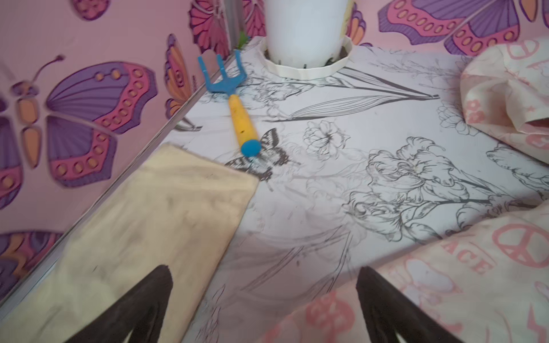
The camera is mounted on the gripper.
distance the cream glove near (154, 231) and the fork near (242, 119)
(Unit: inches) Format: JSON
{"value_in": 5.9}
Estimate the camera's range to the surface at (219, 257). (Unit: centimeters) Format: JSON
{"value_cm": 16.7}
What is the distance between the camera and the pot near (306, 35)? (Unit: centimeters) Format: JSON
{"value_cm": 28.7}
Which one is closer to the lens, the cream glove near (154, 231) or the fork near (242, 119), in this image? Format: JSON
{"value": "cream glove"}
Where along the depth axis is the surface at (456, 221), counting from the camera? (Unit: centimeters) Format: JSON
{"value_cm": 17.3}
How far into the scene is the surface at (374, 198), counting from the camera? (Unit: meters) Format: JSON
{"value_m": 0.192}
